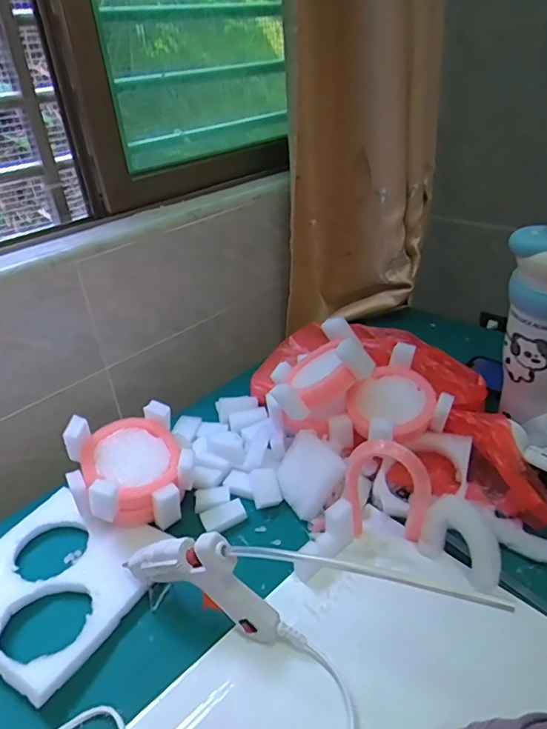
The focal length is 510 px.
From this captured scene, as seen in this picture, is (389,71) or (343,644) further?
(389,71)

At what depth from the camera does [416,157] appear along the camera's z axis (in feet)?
2.66

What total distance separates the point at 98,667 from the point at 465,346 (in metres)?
0.71

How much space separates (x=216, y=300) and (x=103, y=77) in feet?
1.19

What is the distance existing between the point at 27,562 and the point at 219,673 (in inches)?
9.92

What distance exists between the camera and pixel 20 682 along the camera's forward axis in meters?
0.41

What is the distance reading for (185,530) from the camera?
1.825 feet

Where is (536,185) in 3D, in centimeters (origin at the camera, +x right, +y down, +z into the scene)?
(39.7, -27.0, 77.3)

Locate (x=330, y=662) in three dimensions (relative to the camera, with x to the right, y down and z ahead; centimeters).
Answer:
(4.7, 24.5, 42.0)

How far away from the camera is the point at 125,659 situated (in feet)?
1.50

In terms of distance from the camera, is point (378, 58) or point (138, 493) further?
point (378, 58)

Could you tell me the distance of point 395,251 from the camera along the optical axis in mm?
863

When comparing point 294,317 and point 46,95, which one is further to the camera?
point 294,317

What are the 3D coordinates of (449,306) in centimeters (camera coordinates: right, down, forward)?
(46.2, -15.3, 134.4)

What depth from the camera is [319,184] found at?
924 mm

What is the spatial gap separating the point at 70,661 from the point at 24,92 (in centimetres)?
69.0

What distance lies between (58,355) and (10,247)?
196 millimetres

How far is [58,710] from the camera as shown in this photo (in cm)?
42.0

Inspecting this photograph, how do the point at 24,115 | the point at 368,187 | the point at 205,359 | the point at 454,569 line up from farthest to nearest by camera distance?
the point at 205,359, the point at 368,187, the point at 24,115, the point at 454,569

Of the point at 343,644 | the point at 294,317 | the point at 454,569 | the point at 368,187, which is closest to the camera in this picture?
the point at 343,644

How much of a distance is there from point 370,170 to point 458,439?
18.05 inches

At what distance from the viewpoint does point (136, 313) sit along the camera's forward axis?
2.602ft

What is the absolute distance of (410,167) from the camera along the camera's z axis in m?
0.81
